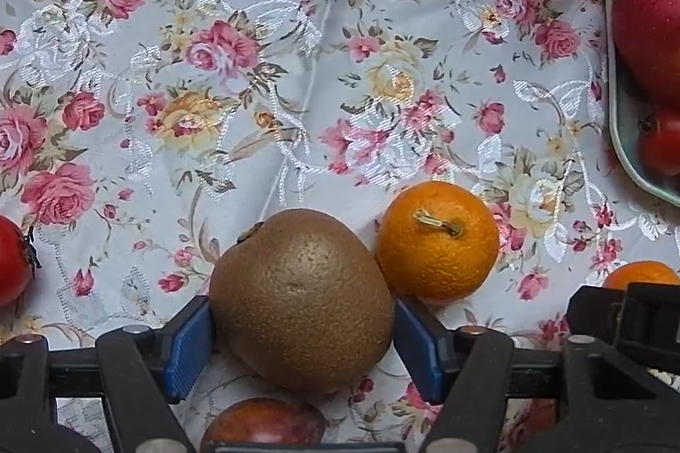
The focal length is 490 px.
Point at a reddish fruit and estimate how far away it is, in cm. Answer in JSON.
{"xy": [265, 422], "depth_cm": 14.0}
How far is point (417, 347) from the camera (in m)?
0.112
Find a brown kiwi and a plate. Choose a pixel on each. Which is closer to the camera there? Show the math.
Brown kiwi: pixel (302, 300), depth ≈ 12.3 cm
Plate: pixel (628, 118), depth ≈ 20.8 cm
Depths: 12.3 < 20.8
Closer: brown kiwi
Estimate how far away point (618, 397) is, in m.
0.073
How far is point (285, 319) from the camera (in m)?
0.123
